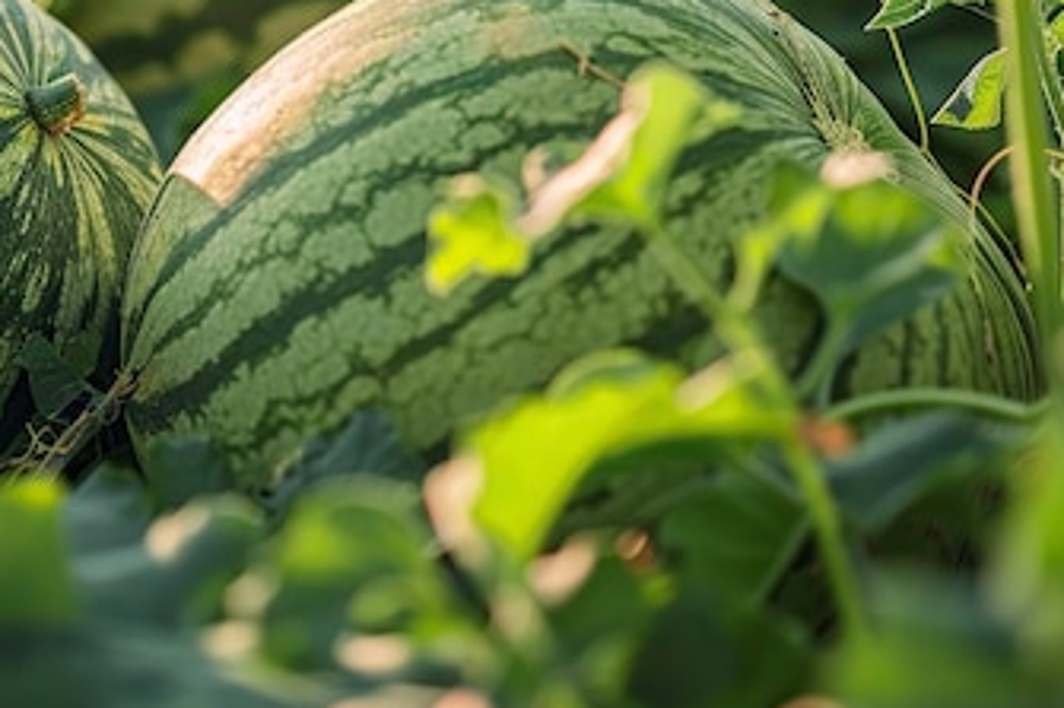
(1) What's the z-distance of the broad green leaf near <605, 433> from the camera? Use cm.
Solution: Maybe 115.8 centimetres.
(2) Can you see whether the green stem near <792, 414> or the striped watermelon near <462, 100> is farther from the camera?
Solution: The striped watermelon is the farther one.
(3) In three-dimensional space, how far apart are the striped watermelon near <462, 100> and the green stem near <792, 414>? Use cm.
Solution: It's about 31.7 centimetres.
